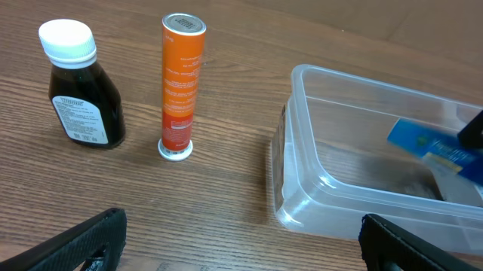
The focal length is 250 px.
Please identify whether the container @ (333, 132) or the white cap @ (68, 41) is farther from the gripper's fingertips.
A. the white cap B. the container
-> B.
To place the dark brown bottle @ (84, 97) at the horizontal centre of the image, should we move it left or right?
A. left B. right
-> B.
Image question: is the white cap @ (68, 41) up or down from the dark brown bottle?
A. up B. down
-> A.
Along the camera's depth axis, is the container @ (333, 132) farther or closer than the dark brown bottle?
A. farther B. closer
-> A.
